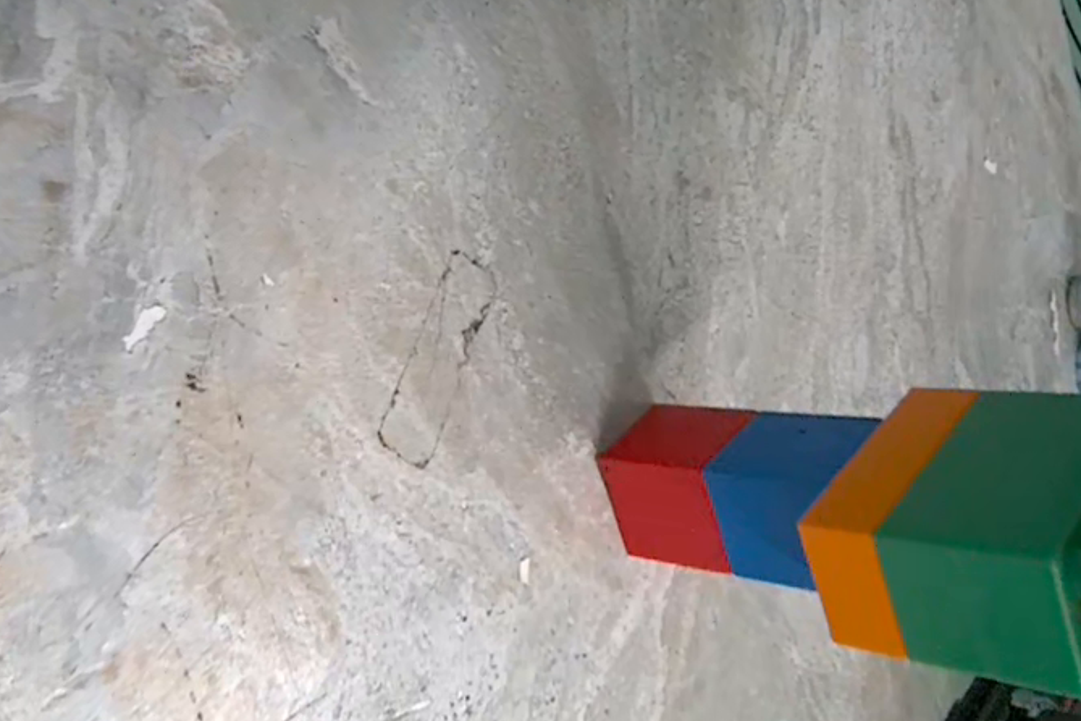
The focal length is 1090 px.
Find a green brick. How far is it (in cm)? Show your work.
Pixel: (1002, 524)
Edge pixels: (986, 676), (1032, 394)
Apparent span = sqrt((1032 - 986)^2 + (676 - 394)^2) = 286 px
True span ≈ 6.6 cm
Depth = focal length * true span / apparent span = 1090 * 6.6 / 286 = 25.2 cm
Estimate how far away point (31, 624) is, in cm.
21.9
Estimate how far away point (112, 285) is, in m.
0.233
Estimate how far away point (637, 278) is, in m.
0.346
